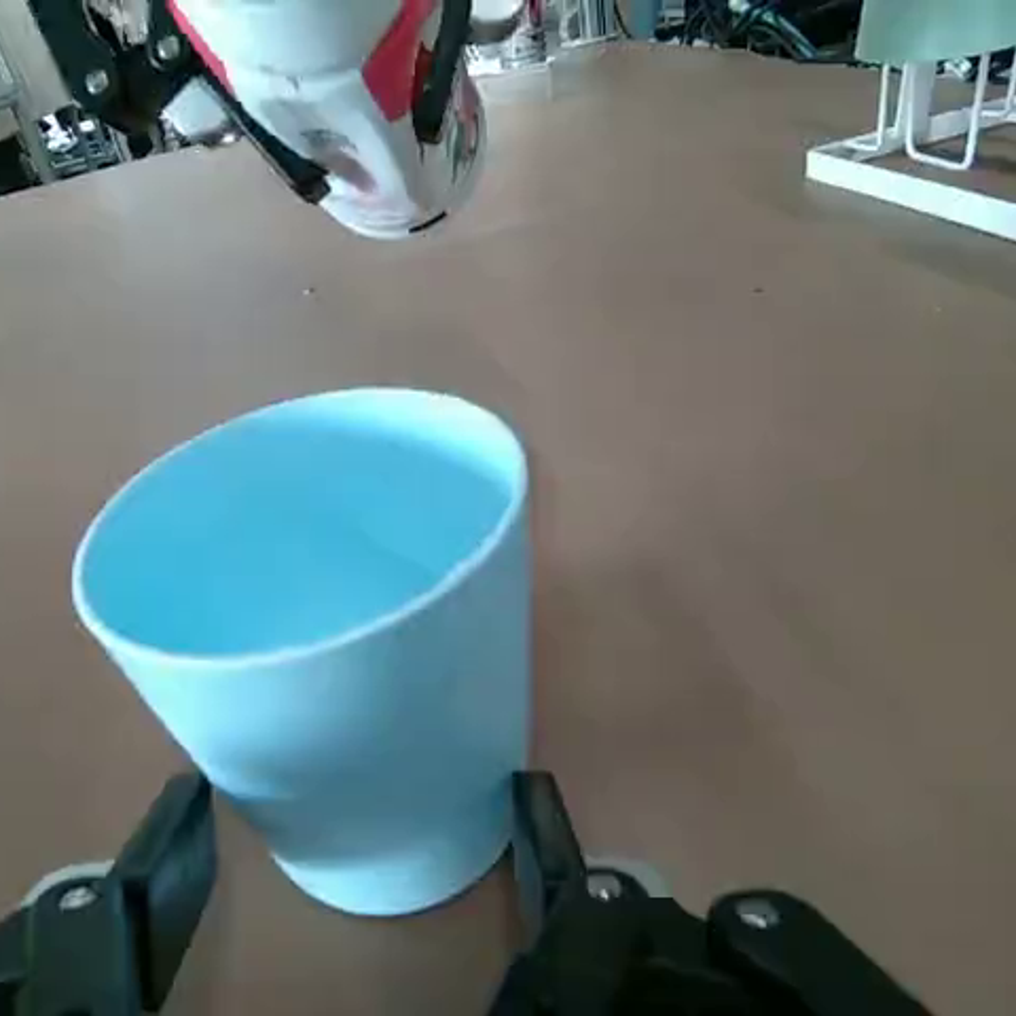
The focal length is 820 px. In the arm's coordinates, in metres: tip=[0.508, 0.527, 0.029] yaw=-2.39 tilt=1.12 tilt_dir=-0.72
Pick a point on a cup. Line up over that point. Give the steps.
Cup: pixel (305, 583)
Going straight down, the gripper lands at: (396, 874)
Gap right in the image ≈ -0.011 m
Gap up in the image ≈ 0.040 m
Image right, in the arm's axes = (cos(yaw), sin(yaw)) = (cos(-2.39), sin(-2.39)) = (-0.731, -0.683)
Image up, in the arm's axes = (-sin(yaw), cos(yaw)) = (0.683, -0.731)
Move = gap right × image right + gap up × image up = -0.011 × (-0.731, -0.683) + 0.040 × (0.683, -0.731) = (0.035, -0.022) m
Goal = tip + move = (0.508, 0.527) + (0.035, -0.022) = (0.543, 0.505) m
Distance to move = √(0.035² + (-0.022)²) = 0.041 m
Lined up before the move (within 0.02 m)? 0.041 ≥ 0.02, so no
